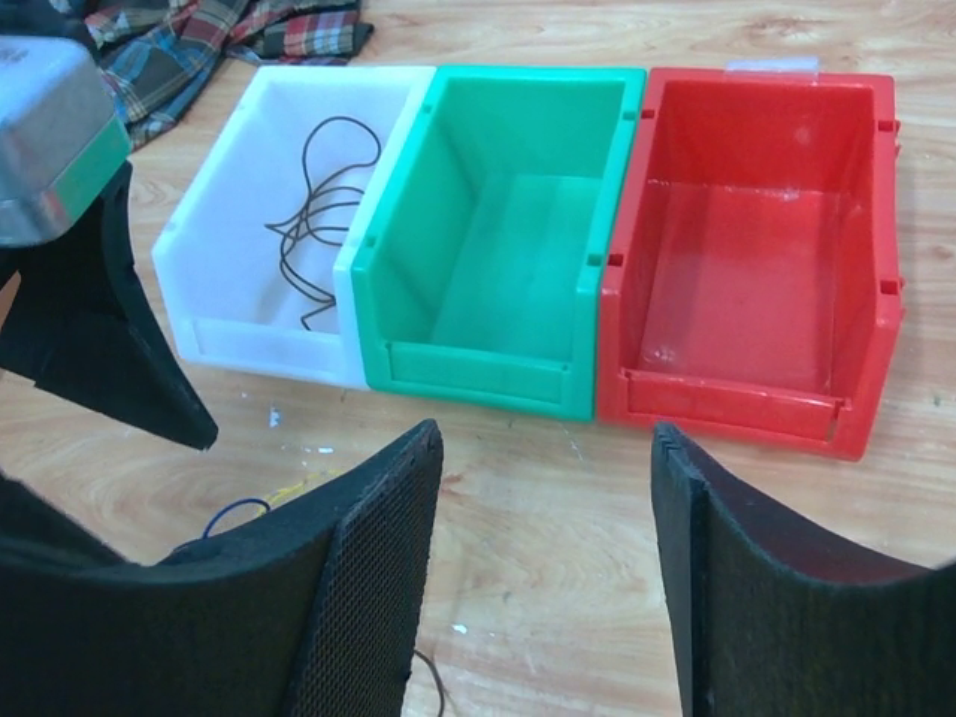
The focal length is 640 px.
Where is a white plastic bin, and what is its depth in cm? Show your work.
Pixel: (233, 305)
Edges: (248, 371), (313, 67)
Size in pixels = √((313 − 248)² + (371 − 67)²) = 311 px
True size ≈ 18.6 cm
Distance = focal length × true size / size in pixels = 640 × 18.6 / 311 = 38.3 cm
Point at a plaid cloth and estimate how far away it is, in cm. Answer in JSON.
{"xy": [163, 38], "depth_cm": 52.1}
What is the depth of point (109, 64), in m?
0.511
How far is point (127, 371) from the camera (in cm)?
23.0
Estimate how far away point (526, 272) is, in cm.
38.3
